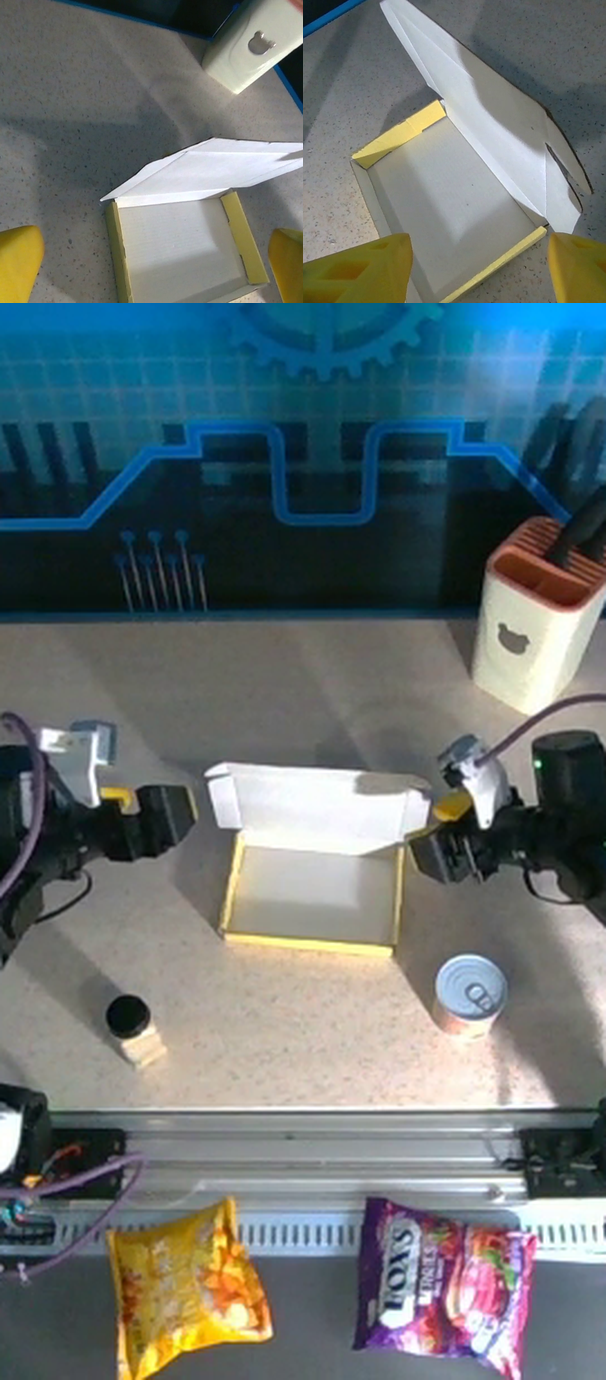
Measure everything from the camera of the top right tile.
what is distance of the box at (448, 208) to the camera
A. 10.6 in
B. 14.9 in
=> A. 10.6 in
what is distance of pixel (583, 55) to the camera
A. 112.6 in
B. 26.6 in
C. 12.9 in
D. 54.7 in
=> C. 12.9 in
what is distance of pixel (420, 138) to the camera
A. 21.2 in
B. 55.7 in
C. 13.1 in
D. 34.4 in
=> C. 13.1 in
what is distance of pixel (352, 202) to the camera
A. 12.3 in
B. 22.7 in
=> A. 12.3 in
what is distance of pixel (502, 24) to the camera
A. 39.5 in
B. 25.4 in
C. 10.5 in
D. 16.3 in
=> D. 16.3 in
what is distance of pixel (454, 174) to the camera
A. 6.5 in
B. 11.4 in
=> B. 11.4 in
